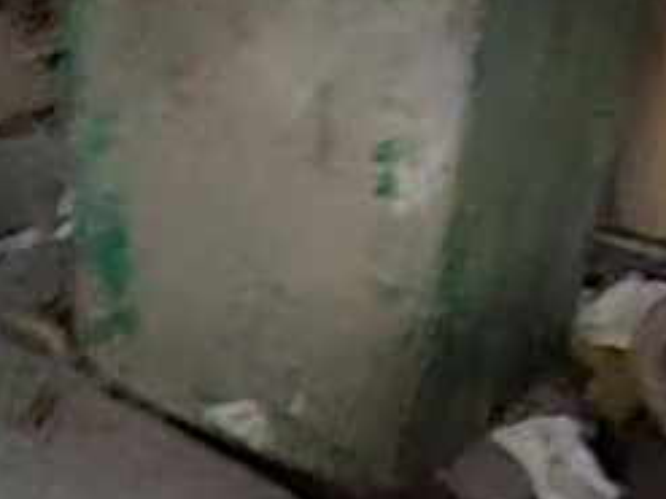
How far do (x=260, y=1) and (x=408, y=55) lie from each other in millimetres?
152

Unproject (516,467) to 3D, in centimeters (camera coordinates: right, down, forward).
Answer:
(12.4, 14.7, 111.0)

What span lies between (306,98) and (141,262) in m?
0.191

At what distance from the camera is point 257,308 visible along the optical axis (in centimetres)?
107.7

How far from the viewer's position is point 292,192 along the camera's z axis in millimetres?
1001

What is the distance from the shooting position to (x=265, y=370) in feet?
3.633

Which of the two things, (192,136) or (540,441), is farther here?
(540,441)

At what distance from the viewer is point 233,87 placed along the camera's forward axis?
3.157 ft

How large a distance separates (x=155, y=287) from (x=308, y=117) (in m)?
0.191

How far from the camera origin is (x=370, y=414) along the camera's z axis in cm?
112.0

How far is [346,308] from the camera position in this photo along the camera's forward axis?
1055mm

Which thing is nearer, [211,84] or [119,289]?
[211,84]

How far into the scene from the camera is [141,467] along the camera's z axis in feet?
3.795

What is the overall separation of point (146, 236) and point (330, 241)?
0.129 m

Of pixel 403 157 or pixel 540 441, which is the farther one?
pixel 540 441

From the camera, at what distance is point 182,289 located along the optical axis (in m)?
1.084

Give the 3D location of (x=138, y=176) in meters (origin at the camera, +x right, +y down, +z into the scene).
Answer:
(-0.124, -0.046, 1.035)

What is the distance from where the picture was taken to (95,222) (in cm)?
107.2

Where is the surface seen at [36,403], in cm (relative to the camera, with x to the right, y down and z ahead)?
(-21.1, 10.9, 116.7)

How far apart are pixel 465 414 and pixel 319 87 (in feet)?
0.941

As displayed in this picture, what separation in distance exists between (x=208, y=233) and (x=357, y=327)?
115 millimetres
